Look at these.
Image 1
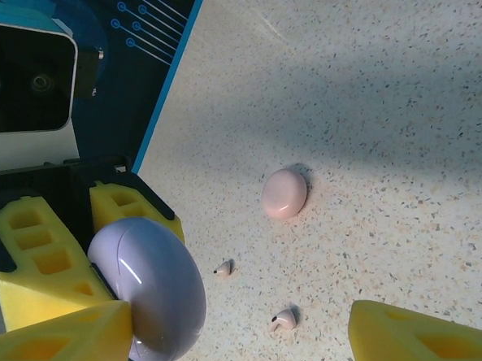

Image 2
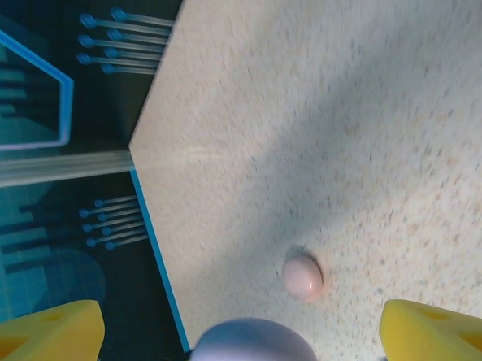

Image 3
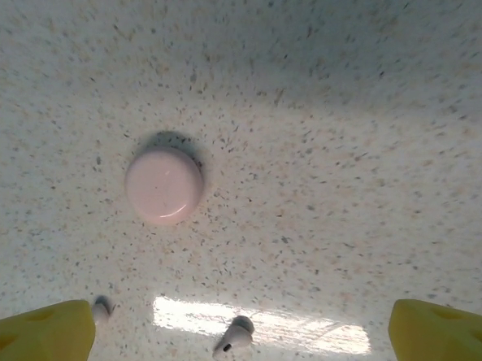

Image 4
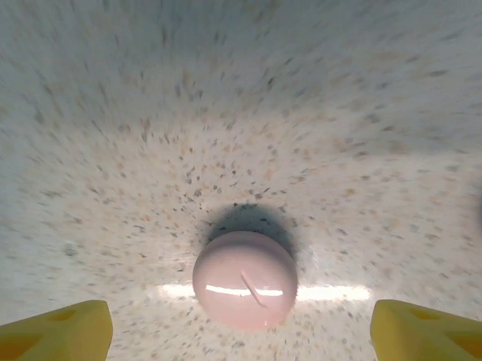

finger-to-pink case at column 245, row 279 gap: 4.6 centimeters.
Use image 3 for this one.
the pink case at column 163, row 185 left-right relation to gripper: Left.
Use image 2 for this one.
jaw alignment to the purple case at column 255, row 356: 0.5 centimeters to the right; 2.1 centimeters down.
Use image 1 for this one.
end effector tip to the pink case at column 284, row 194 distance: 20.7 centimeters.
